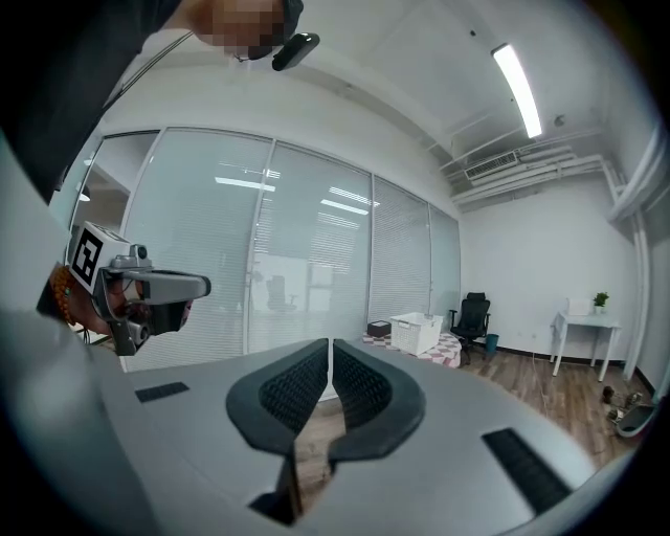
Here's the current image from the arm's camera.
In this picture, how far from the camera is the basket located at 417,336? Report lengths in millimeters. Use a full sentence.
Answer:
The camera is separated from the basket located at 417,336 by 853 millimeters.
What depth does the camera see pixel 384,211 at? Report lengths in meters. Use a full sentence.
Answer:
The z-distance from the camera to pixel 384,211 is 1.685 meters.
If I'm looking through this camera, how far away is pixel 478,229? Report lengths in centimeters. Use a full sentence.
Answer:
Pixel 478,229 sits 237.5 centimeters from the camera.
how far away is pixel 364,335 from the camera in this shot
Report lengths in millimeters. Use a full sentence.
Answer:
The camera sees pixel 364,335 at a depth of 1284 millimeters.
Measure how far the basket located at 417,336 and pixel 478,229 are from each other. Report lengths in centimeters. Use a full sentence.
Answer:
The segment joining the basket located at 417,336 and pixel 478,229 has a length of 295.6 centimeters.
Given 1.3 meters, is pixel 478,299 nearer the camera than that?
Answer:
nope
